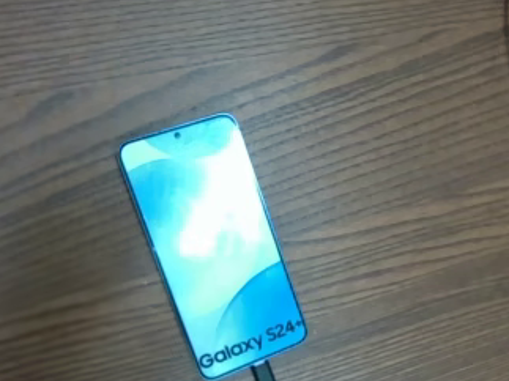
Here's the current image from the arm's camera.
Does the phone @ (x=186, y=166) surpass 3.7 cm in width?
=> yes
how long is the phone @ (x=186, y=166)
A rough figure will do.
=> Approximately 16 cm.
